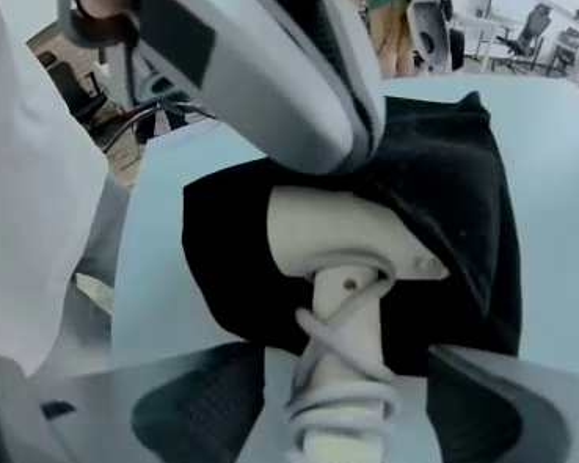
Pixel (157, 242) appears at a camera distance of 9.2 in.
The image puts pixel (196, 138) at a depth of 12.6 in.
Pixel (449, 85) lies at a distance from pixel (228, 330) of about 20.4 in.
